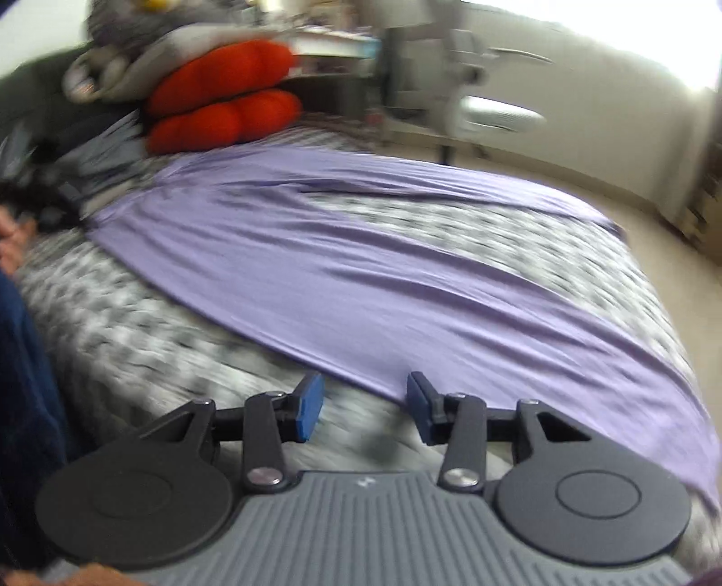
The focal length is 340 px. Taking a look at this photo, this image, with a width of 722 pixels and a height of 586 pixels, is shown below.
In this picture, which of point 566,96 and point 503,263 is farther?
point 566,96

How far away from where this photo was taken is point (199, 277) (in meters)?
0.230

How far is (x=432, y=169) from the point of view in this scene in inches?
16.90

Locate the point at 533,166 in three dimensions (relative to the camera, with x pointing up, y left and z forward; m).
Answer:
(0.874, -1.123, 1.877)

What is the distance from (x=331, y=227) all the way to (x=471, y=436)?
0.238 meters

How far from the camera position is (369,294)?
217 mm

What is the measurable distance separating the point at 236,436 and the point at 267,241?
0.212 metres

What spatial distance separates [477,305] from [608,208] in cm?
199.3

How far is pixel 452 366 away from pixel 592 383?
0.287 ft

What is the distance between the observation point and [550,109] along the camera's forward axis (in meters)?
1.617

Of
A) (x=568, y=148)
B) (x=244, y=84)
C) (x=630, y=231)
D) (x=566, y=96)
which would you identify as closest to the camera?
(x=244, y=84)

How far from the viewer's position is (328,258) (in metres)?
0.251

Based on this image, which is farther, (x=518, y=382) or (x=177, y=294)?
(x=177, y=294)

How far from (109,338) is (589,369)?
1.002 ft

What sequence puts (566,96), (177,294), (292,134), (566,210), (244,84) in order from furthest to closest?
(566,96), (292,134), (244,84), (566,210), (177,294)

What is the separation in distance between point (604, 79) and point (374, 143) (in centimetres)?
185.0

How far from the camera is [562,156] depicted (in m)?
1.755

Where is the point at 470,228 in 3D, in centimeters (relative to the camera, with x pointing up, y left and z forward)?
(6.6, -10.1, 29.7)

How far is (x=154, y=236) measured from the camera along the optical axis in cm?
28.4

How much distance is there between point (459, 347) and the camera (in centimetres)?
18.1

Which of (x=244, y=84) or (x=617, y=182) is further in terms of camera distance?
(x=617, y=182)

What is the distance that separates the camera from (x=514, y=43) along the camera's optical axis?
1.454 m

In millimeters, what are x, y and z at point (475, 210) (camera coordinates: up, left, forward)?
(93, -119, 330)
